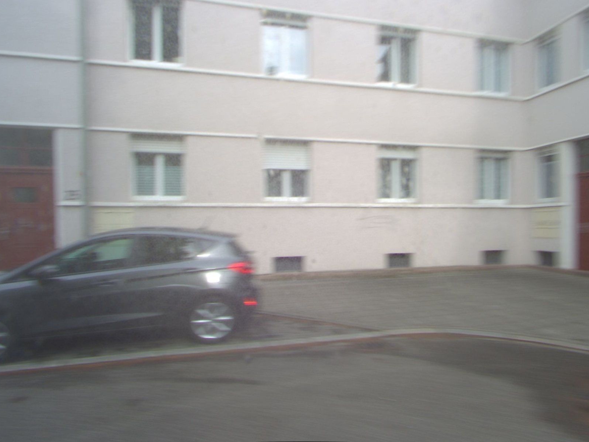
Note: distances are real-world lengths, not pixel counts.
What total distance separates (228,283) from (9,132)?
756cm

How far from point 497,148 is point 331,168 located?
503cm

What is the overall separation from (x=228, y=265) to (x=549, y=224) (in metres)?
9.34

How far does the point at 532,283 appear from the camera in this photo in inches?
324

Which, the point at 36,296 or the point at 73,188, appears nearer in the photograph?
the point at 36,296

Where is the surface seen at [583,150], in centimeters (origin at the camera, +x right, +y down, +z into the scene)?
(764, -180, 942)

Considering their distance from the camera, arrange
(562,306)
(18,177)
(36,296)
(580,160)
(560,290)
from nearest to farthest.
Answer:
1. (36,296)
2. (562,306)
3. (560,290)
4. (18,177)
5. (580,160)

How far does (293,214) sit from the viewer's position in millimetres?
8998

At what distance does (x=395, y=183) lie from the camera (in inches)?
387

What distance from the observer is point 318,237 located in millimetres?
9137

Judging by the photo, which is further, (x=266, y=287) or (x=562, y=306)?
(x=266, y=287)

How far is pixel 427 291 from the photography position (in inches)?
294

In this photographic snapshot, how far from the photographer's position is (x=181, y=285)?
4.52 m

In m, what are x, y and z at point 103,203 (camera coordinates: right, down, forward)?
(-4.22, -0.36, 8.08)

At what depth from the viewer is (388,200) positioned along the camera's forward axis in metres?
9.77

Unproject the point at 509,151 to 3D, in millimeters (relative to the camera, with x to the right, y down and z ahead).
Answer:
(6286, -1941, 10475)

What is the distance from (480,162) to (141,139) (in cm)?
921

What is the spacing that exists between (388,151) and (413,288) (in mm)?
3761

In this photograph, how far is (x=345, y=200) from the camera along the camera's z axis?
30.5 feet

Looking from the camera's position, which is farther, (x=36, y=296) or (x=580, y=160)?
(x=580, y=160)

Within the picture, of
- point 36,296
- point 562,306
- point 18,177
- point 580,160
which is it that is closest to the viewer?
point 36,296

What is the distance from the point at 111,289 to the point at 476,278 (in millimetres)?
8230

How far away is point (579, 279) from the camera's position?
8677mm
